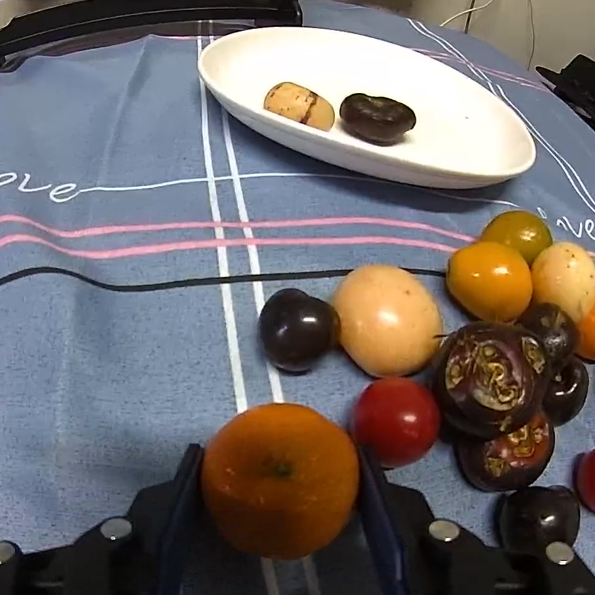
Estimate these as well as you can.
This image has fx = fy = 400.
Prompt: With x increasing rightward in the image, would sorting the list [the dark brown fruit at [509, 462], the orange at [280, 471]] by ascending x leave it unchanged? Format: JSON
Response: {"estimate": "no"}

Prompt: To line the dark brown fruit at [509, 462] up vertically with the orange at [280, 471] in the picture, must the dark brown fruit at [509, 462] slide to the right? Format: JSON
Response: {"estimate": "no"}

